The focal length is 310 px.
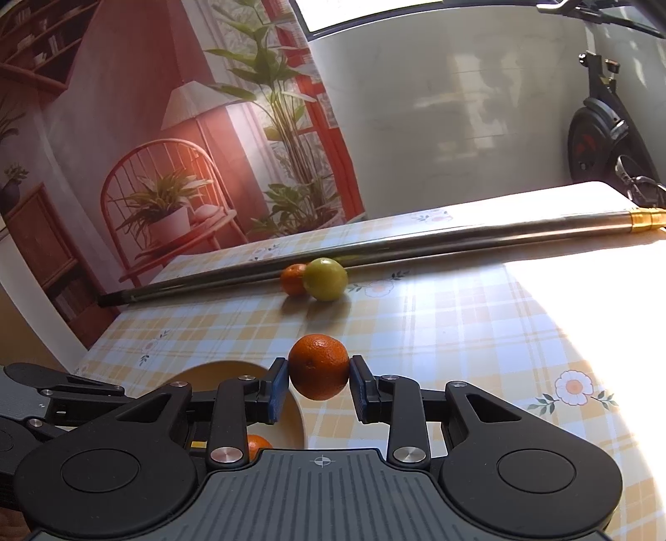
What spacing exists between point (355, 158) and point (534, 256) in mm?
1176

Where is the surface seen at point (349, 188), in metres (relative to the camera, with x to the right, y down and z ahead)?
(0.119, -0.410, 1.191)

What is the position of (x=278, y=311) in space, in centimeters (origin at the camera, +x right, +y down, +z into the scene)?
(-4.7, 2.3, 36.2)

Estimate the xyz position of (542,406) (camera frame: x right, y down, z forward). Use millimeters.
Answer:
(149, 77, 158)

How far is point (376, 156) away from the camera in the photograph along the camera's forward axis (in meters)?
1.28

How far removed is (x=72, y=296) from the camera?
0.82 m

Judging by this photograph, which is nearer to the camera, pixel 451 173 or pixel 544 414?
pixel 544 414

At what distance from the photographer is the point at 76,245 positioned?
2.575ft

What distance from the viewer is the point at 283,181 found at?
106.5 centimetres

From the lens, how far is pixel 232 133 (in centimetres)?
91.7

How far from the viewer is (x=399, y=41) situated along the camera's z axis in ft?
3.10

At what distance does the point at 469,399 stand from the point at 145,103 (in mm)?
1075

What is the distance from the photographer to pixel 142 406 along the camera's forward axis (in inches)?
2.84

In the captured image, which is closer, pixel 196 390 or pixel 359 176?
pixel 196 390

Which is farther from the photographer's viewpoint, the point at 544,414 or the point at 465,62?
the point at 465,62

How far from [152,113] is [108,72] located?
0.777 feet

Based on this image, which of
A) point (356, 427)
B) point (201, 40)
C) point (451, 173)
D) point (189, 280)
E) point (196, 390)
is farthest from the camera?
point (451, 173)

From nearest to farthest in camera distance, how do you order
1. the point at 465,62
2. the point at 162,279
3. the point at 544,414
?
the point at 544,414 → the point at 162,279 → the point at 465,62

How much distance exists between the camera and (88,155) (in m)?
0.70

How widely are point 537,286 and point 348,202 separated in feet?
3.39

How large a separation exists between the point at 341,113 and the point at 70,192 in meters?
1.11

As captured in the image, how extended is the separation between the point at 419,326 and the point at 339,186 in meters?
1.00

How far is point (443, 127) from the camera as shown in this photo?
1134 millimetres
